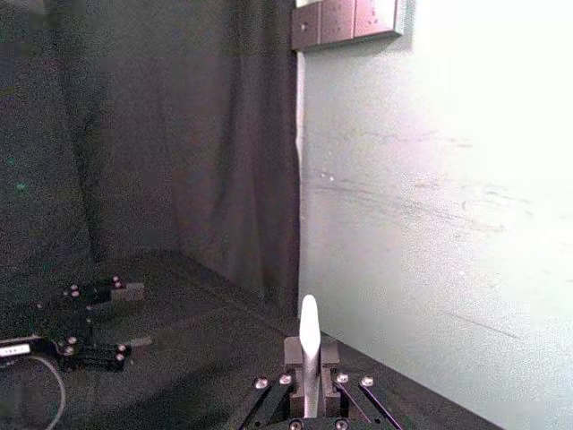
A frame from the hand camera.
[request] which is nearer, the point at (481, 73) or the point at (345, 52)
[reply] The point at (481, 73)
[request] Need depth of the point at (438, 243) from the camera. Measure in metres.
[reply] Roughly 0.689 m
[request] Depth of the point at (195, 417) from the viewer in metres?
[reply] Roughly 0.374 m
[request] dist the point at (481, 73) to the point at (32, 213) in metres?
[reply] Roughly 0.863 m
